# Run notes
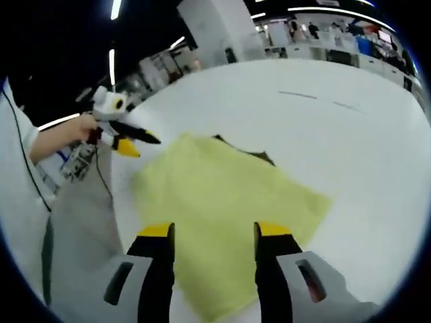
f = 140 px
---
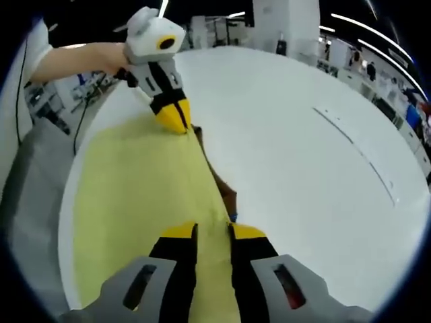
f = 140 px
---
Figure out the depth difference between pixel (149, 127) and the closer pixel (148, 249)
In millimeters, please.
That's about 129 mm.
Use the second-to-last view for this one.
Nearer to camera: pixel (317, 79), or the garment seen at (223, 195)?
Going with the garment seen at (223, 195).
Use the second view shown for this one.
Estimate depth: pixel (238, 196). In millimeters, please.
Maybe 145 mm.
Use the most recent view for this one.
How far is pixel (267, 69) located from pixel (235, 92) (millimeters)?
Just about 308 mm.
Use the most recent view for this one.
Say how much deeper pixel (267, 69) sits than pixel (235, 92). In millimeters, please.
Approximately 153 mm.
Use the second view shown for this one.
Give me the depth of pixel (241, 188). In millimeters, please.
150 mm or so.
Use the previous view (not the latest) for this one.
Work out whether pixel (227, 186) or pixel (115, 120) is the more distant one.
Pixel (115, 120) is farther.
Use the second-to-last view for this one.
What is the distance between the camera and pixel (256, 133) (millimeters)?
I'd say 280 mm.
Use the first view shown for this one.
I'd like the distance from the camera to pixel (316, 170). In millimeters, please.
Around 169 mm.
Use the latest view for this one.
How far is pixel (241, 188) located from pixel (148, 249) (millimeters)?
Best guess: 113 mm.
